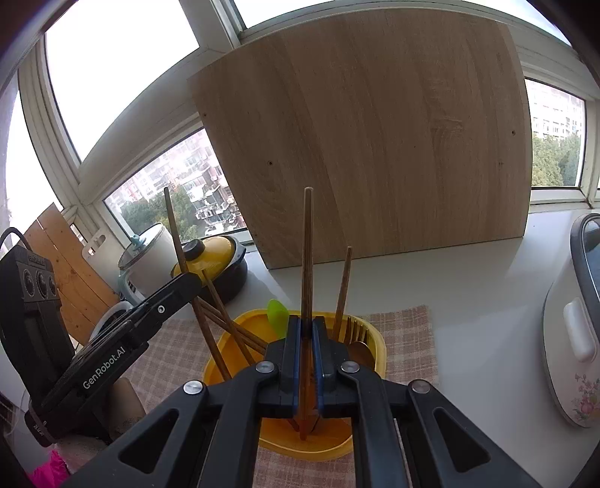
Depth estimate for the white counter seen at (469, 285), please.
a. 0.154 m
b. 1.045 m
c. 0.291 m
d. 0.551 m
c.
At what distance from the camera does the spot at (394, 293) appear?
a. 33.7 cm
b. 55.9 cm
a.
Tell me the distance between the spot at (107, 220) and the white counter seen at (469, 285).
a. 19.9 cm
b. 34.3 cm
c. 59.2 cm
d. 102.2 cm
d.
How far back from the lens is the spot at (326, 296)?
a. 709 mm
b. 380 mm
b.
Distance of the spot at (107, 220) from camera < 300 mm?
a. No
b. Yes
a.
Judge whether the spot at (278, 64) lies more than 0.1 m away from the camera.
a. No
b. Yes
b.
